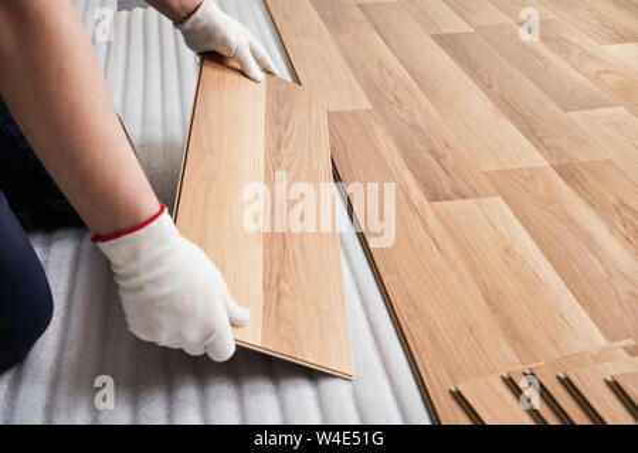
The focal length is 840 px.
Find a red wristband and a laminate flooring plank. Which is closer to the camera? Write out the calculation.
Red wristband: pixel (128, 230), depth ≈ 91.8 cm
Laminate flooring plank: pixel (264, 255), depth ≈ 113.2 cm
Compare the depths: 91.8 < 113.2
Closer: red wristband
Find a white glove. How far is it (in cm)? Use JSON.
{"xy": [172, 290], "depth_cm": 94.7}
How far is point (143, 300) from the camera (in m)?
0.959
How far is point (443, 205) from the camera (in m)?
1.360
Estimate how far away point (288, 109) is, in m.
1.461
